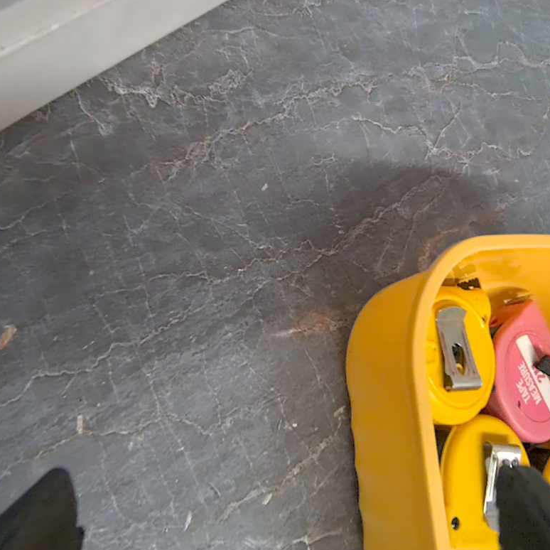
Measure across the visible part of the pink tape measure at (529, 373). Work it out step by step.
Physical size ≈ 6.8 cm
Opposite edges: (523, 441), (536, 305)
Size in the image = √((536 − 523)² + (441 − 305)²) = 137 px
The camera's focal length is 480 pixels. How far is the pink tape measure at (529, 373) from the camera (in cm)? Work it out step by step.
Distance from the camera = focal length × physical size ÷ size in the image = 480 × 6.8 ÷ 137 = 23.8 cm
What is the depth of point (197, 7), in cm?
21.3
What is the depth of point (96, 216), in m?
0.19
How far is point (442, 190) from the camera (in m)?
0.28
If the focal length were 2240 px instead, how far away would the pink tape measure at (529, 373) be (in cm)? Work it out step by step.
Distance from the camera = focal length × physical size ÷ size in the image = 2240 × 6.8 ÷ 137 = 111.2 cm
